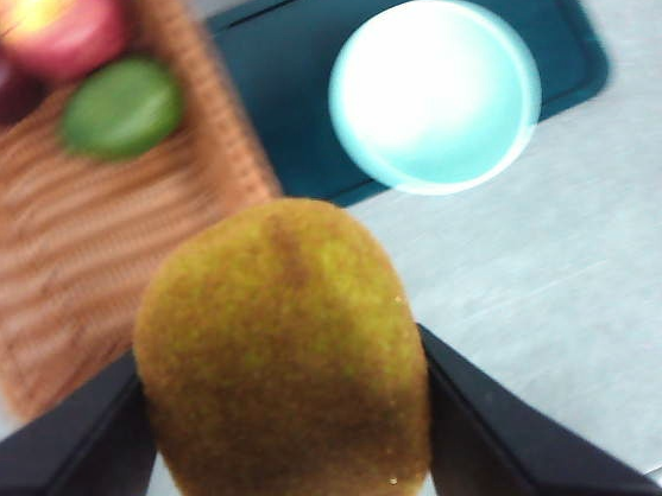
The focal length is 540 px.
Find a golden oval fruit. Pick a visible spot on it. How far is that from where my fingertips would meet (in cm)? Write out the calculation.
Where the fingertips would meet: pixel (296, 341), depth ~ 12.3 cm
Golden oval fruit: pixel (279, 349), depth ~ 8.6 cm
Ahead = object depth - fingertip depth = 8.6 - 12.3 = -3.7 cm
Right of the fingertips ~ -0.3 cm
Down from the fingertips ~ -0.8 cm
Straight-line distance = sqrt(ahead**2 + right**2 + down**2) = sqrt((-3.7)**2 + (-0.3)**2 + (-0.8)**2) = 3.8 cm
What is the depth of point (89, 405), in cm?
8.8
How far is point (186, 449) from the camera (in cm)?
8.7
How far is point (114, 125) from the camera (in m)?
0.330
